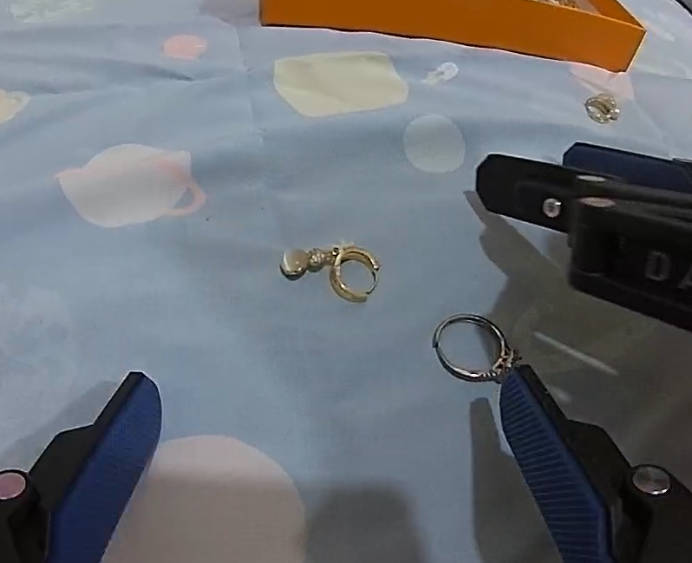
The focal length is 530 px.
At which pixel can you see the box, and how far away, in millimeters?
(448, 14), 222 millimeters

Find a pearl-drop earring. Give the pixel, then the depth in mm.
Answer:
(340, 270), 152 mm

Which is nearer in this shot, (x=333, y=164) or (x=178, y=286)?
(x=178, y=286)

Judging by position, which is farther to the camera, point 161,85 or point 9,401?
point 161,85

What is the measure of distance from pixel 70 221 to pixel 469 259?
0.122 m

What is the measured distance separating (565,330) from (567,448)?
2.93 inches

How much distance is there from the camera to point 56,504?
6.9 cm

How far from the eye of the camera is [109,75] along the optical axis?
18.4 cm

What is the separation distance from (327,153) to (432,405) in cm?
9.2

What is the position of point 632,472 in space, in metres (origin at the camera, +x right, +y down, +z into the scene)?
(0.048, 0.033, 0.077)

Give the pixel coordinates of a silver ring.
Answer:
[470, 352]

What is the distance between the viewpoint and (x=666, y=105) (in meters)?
0.252

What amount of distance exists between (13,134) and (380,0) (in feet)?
0.536

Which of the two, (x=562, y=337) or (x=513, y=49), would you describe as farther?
(x=513, y=49)

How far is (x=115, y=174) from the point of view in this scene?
0.516 feet

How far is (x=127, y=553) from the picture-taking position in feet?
0.326

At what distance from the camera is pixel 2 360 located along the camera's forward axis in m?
0.116

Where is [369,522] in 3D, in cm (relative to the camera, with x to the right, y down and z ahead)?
(0.6, 5.6, 11.5)

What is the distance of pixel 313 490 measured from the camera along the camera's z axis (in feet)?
0.383

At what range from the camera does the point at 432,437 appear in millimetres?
129
